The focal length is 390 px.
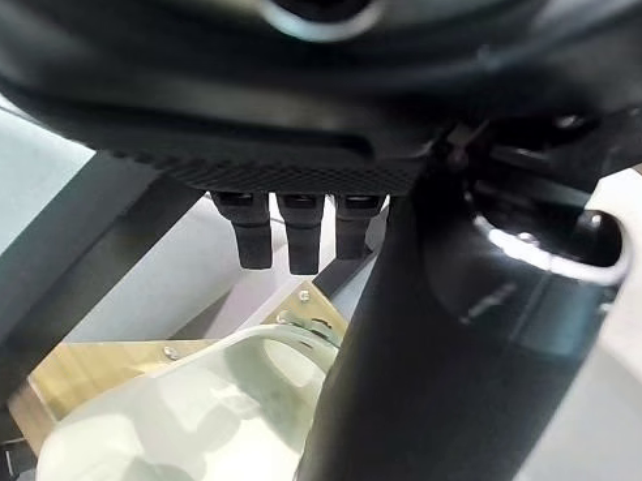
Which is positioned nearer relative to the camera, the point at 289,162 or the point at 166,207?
the point at 289,162

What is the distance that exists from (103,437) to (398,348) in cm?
14.5

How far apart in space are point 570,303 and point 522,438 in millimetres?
26

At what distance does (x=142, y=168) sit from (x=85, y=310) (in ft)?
0.190

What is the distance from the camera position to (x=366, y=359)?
0.068 m

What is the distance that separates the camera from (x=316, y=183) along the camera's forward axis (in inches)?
2.89

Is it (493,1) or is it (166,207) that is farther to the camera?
(166,207)

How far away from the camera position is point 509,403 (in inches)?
2.25

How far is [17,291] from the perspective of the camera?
0.147 m

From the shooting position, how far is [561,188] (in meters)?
0.060

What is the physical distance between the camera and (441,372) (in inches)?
2.30

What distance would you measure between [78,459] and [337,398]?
119 mm

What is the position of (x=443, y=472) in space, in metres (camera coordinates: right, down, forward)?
(0.021, 0.040, 0.064)

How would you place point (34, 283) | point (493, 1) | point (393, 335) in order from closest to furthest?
point (493, 1), point (393, 335), point (34, 283)

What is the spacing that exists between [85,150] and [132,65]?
474 mm

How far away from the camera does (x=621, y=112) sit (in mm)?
54

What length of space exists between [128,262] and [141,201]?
0.025 metres

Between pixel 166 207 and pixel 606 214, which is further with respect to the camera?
pixel 166 207

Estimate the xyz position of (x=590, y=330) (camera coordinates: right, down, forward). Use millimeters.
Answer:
(39, 13, 54)

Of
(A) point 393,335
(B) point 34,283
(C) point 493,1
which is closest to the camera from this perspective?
(C) point 493,1

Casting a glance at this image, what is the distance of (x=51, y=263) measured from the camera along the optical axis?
144mm

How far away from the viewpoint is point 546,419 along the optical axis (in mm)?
61

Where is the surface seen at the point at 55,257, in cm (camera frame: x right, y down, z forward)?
(-9.4, 0.7, 14.5)
